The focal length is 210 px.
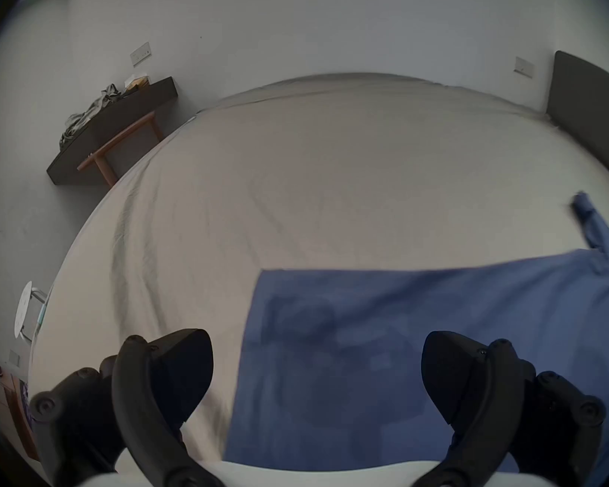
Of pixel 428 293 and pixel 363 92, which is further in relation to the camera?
pixel 363 92

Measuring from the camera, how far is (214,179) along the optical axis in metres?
0.320

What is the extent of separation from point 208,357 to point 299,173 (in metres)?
0.255

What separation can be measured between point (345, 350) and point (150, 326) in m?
0.187

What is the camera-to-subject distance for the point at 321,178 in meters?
0.269

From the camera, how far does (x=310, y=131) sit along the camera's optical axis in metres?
0.382

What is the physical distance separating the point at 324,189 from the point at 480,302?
0.688 feet

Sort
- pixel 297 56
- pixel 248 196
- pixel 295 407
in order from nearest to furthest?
pixel 295 407, pixel 248 196, pixel 297 56

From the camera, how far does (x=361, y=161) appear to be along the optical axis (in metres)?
0.284

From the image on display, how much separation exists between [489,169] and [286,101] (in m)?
0.608

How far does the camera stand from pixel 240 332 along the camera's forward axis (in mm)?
157

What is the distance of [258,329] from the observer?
157mm

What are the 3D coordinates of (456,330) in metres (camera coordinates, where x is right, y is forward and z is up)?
(0.113, 0.124, -0.068)

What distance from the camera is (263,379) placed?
0.131 m

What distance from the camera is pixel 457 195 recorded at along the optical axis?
21.4cm

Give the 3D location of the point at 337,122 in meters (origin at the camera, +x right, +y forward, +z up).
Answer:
(0.068, 0.398, 0.258)

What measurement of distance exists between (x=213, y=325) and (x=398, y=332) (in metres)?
0.149

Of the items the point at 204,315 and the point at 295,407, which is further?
the point at 204,315

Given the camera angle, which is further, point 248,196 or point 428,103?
point 428,103

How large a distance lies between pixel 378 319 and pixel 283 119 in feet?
1.590

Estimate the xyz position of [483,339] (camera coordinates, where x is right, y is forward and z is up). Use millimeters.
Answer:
(135, 112, -77)

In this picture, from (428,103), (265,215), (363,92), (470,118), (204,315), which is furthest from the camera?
(363,92)

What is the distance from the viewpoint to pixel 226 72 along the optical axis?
0.813 m
